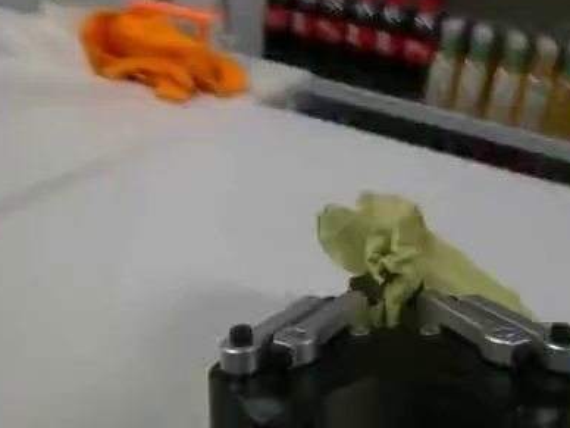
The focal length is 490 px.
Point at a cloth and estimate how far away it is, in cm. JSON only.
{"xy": [138, 49], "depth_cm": 68.8}
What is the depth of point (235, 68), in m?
0.735
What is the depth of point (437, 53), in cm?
110.2
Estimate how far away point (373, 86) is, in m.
1.152
